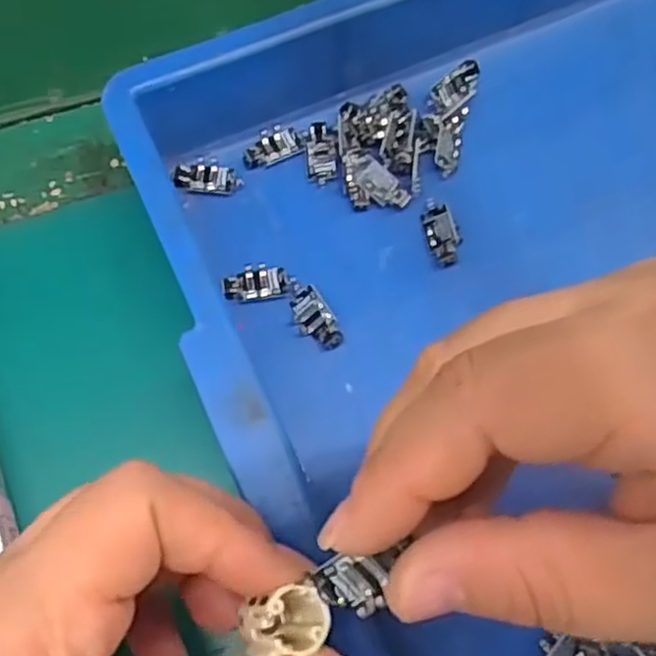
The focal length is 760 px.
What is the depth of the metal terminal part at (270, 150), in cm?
29.8
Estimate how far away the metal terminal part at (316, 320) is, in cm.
27.2
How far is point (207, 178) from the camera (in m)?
0.292
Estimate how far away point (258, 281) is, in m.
0.277
